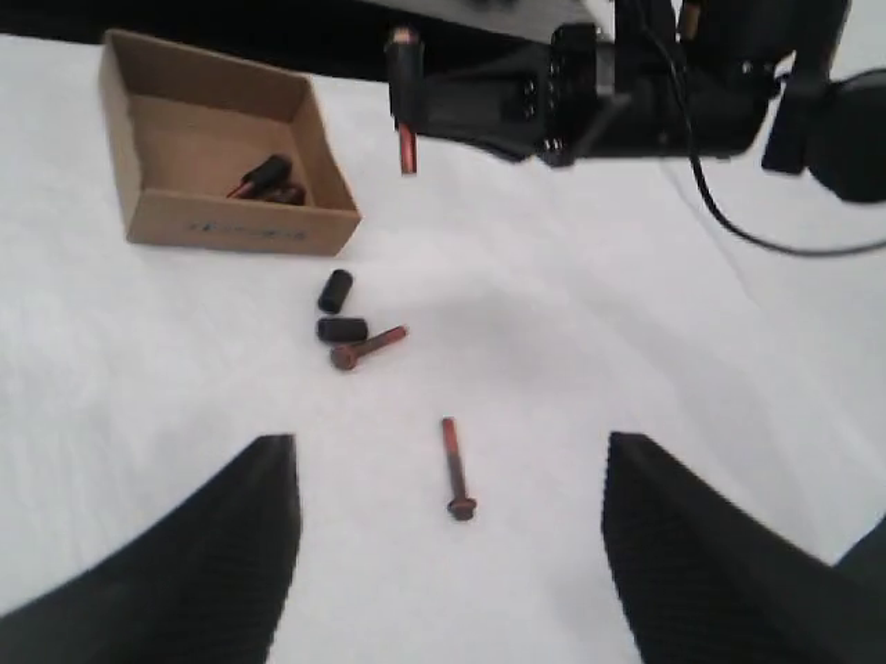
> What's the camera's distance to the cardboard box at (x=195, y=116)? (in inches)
approx. 21.3 inches
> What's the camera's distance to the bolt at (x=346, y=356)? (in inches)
approx. 18.4 inches
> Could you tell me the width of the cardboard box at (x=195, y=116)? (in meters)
approx. 0.156 meters
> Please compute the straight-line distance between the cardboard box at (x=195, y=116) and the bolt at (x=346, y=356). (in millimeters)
approx. 235 millimeters
